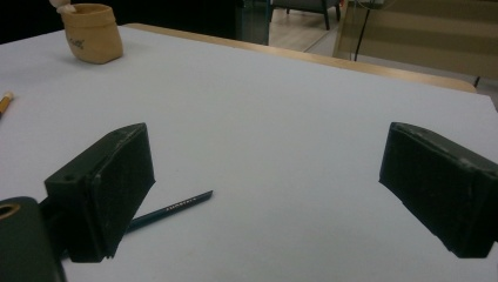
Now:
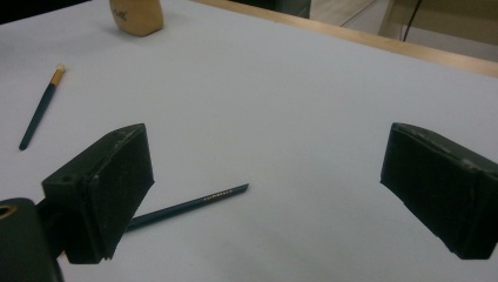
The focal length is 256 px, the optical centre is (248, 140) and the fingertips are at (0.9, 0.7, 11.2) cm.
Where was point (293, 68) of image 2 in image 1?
[252, 85]
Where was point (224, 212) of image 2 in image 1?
[189, 220]
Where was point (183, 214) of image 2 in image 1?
[146, 226]
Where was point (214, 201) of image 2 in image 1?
[177, 211]
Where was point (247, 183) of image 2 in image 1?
[211, 190]
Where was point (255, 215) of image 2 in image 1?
[221, 220]
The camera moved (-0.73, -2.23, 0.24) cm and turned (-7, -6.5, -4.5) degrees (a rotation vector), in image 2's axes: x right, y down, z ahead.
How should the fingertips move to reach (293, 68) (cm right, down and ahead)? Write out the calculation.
Match in image 1: (252, 85)
Lens distortion: small
With the camera's turn undone = (252, 85) rotated by (7, 6.5, 4.5) degrees = (288, 52)
Disparity in y = 52 − 68 = -16 px
Pixels from centre = 52 − 140 = -88 px
Depth = (focal length × move down − pixels from centre × move ahead) / disparity = (256 × (-2.23) − (-88) × 0.24) / (-16) = (-570.88 − (-21.12)) / (-16) = -549.76 / (-16) = 34.4 cm
Right of the camera = (x − centre x) × depth / focal length = (293 − 248) × 34.4 / 256 = 6.0 cm
Down from the camera = (y − centre y) × depth / focal length = (68 − 140) × 34.4 / 256 = -9.7 cm
From the fingertips = (right, down, depth) − fingertips = (6.0, -9.7, 34.4) − (0.9, 0.7, 11.2) = (5.1, -10.4, 23.2) cm
Would the fingertips close on that exact spot? no
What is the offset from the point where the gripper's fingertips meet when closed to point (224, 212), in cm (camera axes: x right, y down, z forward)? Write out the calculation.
Match in image 1: (189, 220)
Lens distortion: small
With the camera's turn undone = (189, 220) rotated by (7, 6.5, 4.5) degrees = (216, 182)
Disparity in y = 182 − 212 = -30 px
Pixels from centre = 182 − 140 = 42 px
Depth = (focal length × move down − pixels from centre × move ahead) / disparity = (256 × (-2.23) − 42 × 0.24) / (-30) = (-570.88 − 10.08) / (-30) = -580.96 / (-30) = 19.4 cm
Right of the camera = (x − centre x) × depth / focal length = (224 − 248) × 19.4 / 256 = -1.8 cm
Down from the camera = (y − centre y) × depth / focal length = (212 − 140) × 19.4 / 256 = 5.5 cm
From the fingertips = (right, down, depth) − fingertips = (-1.8, 5.5, 19.4) − (0.9, 0.7, 11.2) = (-2.7, 4.8, 8.2) cm
Would the fingertips close on that exact spot? no
